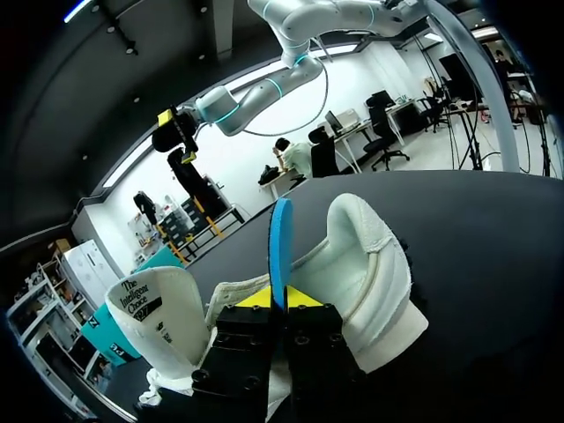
pixel (333, 111) distance to camera (m): 3.164
pixel (348, 216) depth (from camera) (m): 0.113
dist pixel (223, 73) to pixel (198, 112) (m): 2.919
pixel (333, 111) → pixel (166, 79) length (m): 3.213
farther of pixel (223, 73) and pixel (198, 112): pixel (223, 73)
depth reading for pixel (254, 112) (m): 0.548
depth to pixel (166, 79) (m): 2.083
estimated depth of pixel (436, 202) (m): 0.205
